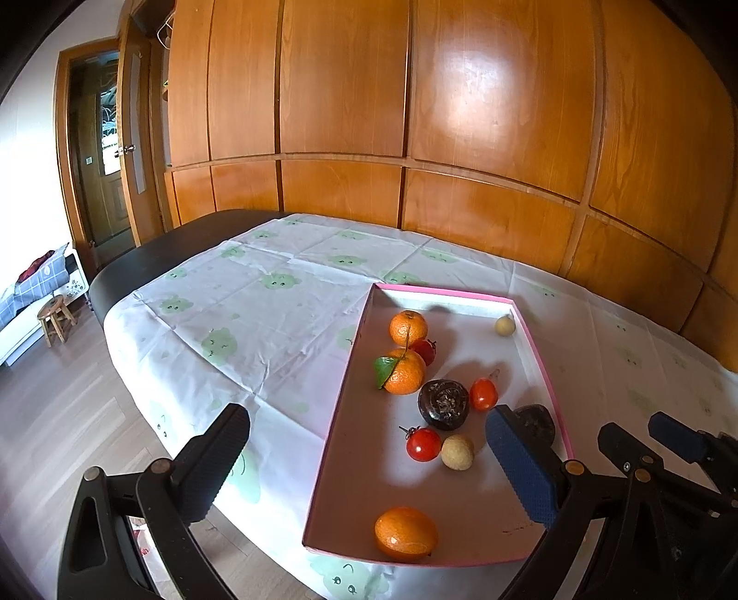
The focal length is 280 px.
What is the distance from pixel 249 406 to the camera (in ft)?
0.744

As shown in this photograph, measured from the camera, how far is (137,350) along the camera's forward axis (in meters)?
0.275

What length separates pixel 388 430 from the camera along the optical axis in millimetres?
215

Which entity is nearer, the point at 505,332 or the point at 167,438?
the point at 167,438

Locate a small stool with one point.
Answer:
[55, 318]

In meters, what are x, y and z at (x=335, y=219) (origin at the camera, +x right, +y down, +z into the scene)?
(-0.075, -0.245, 0.644)

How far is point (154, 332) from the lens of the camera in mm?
301

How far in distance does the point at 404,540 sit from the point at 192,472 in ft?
0.395

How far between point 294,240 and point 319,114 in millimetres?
340

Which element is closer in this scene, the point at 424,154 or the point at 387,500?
the point at 387,500

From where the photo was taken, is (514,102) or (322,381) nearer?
(322,381)

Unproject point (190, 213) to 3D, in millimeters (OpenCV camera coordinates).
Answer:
(-771, -479, 1001)

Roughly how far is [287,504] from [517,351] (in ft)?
0.914

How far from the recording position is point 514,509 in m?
0.154

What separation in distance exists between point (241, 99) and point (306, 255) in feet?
2.064

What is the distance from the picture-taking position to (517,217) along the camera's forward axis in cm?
47.6

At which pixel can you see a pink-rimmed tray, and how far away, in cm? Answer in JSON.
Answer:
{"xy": [344, 392], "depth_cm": 22.3}

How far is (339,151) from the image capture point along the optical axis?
58.3cm

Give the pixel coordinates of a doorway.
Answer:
(101, 152)

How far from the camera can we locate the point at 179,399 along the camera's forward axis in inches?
9.00
